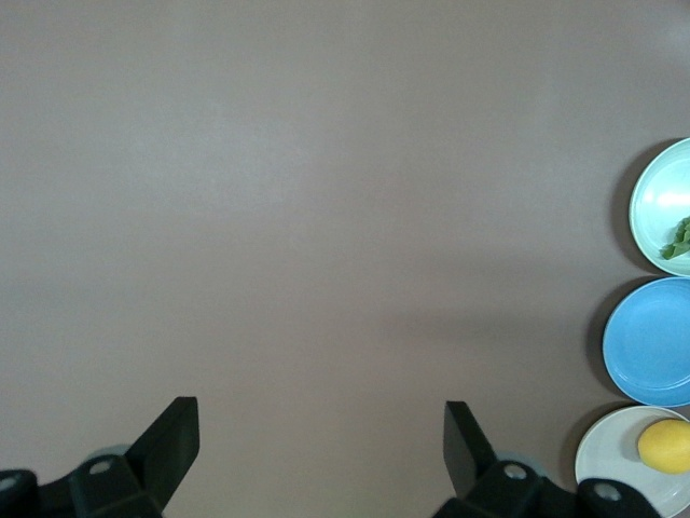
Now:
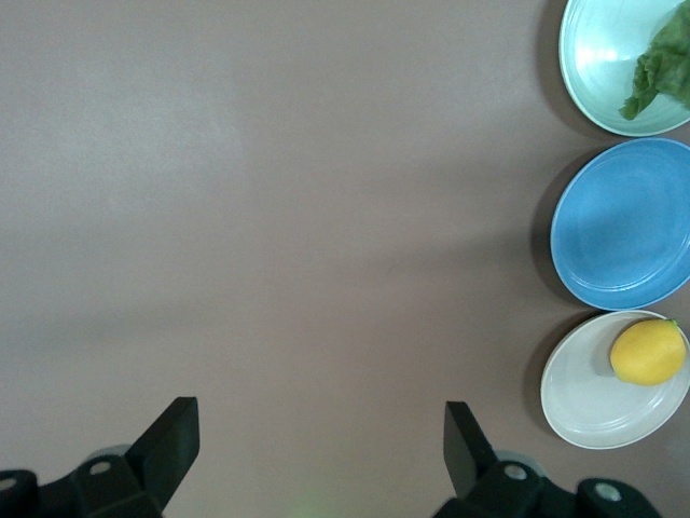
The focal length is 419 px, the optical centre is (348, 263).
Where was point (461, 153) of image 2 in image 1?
[547, 260]
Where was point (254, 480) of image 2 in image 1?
[329, 479]
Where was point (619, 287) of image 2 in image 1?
[654, 387]
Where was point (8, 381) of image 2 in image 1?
[174, 352]
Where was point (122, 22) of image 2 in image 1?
[336, 128]
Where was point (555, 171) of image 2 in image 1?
[615, 286]
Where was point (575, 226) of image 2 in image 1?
[624, 331]
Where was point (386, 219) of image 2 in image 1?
[482, 295]
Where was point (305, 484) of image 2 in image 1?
[368, 492]
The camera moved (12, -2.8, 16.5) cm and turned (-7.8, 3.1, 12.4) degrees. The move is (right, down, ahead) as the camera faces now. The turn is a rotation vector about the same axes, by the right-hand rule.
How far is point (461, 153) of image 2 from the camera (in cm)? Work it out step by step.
In image 1: (547, 260)
Lens distortion: small
Without the rotation = (547, 260) rotated by (7.8, -3.1, -12.4) degrees = (512, 164)
Disparity in x = 512 - 461 = 51 px
Pixels from centre = 512 - 348 = 164 px
Depth = (focal length · move right - pixels from centre · move ahead) / disparity = (419 · 12 - 164 · 16.5) / 51 = (5028 - 2706) / 51 = 2322 / 51 = 45.5 cm
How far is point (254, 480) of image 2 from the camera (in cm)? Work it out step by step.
In image 1: (329, 479)
Lens distortion: small
Without the rotation = (329, 479) rotated by (7.8, -3.1, -12.4) degrees = (346, 413)
Disparity in x = 346 - 254 = 92 px
Pixels from centre = 346 - 348 = -2 px
Depth = (focal length · move right - pixels from centre · move ahead) / disparity = (419 · 12 - (-2) · 16.5) / 92 = (5028 - (-33)) / 92 = 5061 / 92 = 55.0 cm
